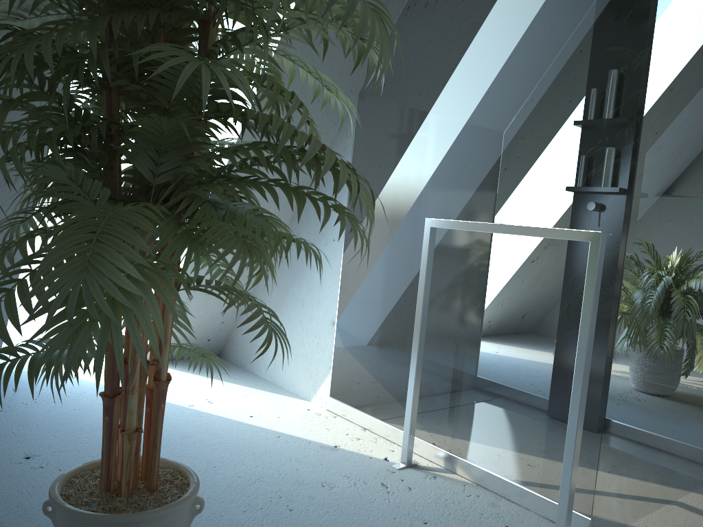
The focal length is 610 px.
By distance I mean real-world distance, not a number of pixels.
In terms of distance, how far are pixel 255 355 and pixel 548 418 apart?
1.70 meters

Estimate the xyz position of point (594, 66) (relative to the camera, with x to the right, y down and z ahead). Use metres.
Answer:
(0.69, -0.56, 1.74)

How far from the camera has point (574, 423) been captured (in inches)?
63.7

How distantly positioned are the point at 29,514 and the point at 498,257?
152 cm

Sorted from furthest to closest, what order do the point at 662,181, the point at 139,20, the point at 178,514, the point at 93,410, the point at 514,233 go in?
the point at 662,181 > the point at 93,410 > the point at 514,233 > the point at 178,514 > the point at 139,20

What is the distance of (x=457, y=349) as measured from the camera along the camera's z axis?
6.89ft

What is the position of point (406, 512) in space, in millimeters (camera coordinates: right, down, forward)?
(161, 725, 1768)

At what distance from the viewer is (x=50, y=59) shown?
2.95 ft

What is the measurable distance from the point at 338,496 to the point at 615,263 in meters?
1.05

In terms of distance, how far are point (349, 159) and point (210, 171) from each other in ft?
5.40

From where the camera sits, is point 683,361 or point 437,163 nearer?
point 437,163

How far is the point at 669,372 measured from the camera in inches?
99.2

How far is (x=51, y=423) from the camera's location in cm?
219

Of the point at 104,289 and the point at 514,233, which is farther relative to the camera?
the point at 514,233

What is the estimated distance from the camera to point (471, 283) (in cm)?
206

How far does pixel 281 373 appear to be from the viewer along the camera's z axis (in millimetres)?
2941

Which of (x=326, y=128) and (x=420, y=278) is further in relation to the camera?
(x=326, y=128)

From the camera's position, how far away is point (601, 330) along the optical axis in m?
1.70

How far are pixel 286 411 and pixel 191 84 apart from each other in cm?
180

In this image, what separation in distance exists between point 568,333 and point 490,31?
103 centimetres

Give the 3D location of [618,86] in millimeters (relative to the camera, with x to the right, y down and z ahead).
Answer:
(740, -491, 1684)

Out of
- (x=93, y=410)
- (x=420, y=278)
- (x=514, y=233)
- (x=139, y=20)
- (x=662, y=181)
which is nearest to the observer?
(x=139, y=20)

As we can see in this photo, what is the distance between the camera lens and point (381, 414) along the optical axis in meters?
2.39
